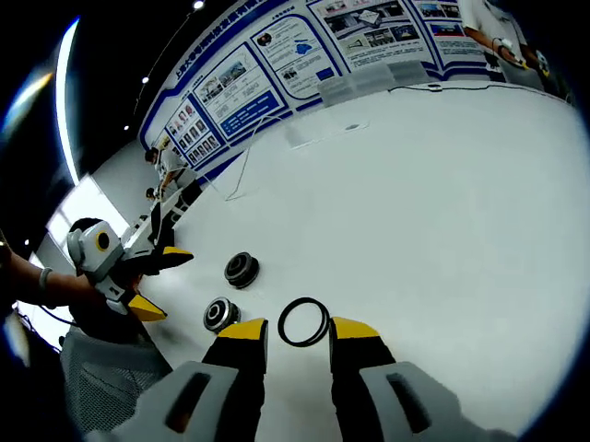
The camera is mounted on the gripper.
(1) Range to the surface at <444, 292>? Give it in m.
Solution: ~0.105 metres
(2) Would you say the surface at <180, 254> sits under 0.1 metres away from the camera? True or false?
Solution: False
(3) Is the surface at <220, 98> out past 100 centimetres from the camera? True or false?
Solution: True
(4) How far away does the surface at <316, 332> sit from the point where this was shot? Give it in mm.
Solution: ~132 millimetres
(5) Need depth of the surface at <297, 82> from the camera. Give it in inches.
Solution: ~67.6 inches
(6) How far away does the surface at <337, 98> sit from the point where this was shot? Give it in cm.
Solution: ~86.1 centimetres
